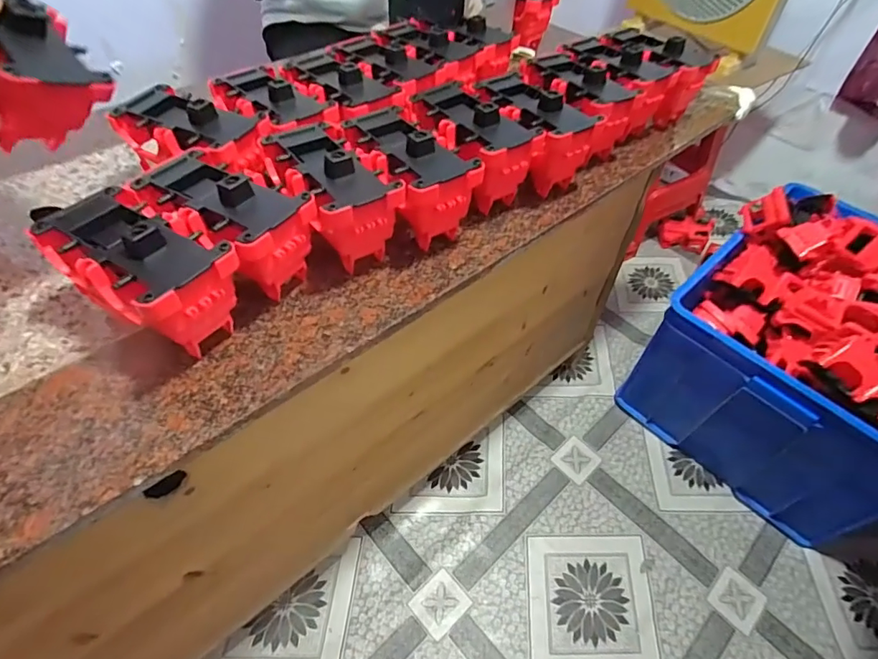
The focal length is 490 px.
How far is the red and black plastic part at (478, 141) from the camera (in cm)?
54.0
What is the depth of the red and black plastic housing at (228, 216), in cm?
43.2
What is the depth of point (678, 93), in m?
0.648
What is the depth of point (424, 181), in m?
0.458
